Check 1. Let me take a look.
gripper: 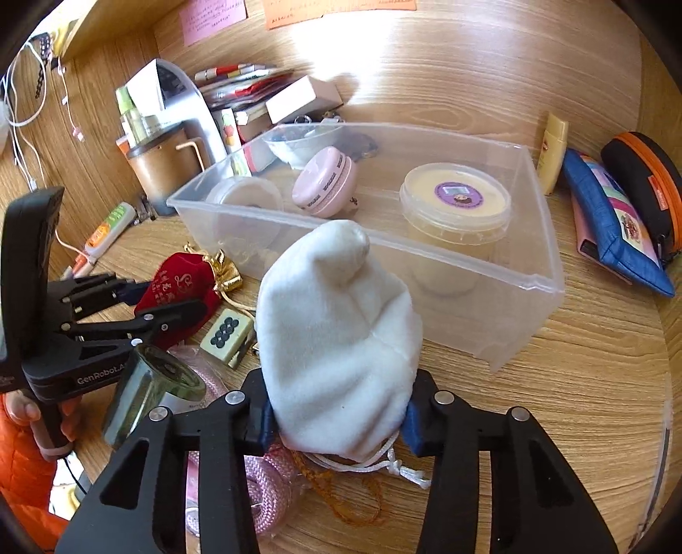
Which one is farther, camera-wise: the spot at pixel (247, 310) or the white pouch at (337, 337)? the spot at pixel (247, 310)
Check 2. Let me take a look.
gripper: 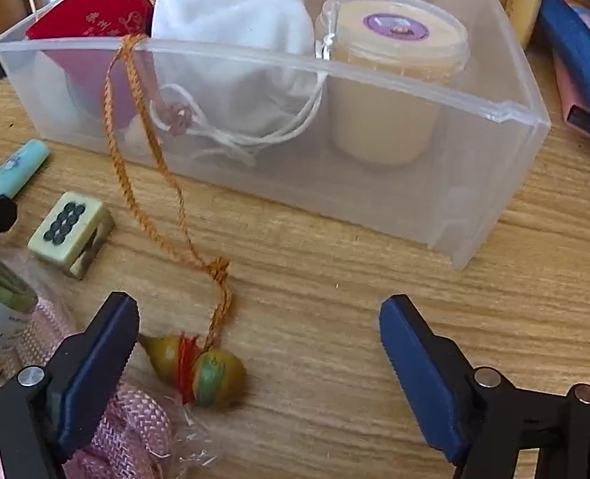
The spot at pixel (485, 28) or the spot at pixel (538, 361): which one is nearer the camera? the spot at pixel (538, 361)
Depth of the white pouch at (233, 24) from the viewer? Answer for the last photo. 0.127 m
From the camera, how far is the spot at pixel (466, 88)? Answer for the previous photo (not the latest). 0.228 m
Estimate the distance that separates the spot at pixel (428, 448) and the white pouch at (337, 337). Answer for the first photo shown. 0.045 m
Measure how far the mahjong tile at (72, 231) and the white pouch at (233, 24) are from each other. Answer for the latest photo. 0.106 m
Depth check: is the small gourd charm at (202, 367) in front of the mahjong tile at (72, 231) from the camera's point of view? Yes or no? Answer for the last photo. yes
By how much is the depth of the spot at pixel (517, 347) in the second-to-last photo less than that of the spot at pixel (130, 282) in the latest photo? 0.037 m
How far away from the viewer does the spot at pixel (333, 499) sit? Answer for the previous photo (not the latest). 0.098 m
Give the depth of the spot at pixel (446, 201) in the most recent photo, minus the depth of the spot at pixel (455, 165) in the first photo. -0.022 m
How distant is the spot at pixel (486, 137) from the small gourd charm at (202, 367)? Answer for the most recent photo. 0.108 m
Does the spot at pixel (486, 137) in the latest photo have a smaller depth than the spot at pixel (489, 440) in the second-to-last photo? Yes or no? no
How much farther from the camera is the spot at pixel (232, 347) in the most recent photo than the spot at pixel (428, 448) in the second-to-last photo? 0.068 m
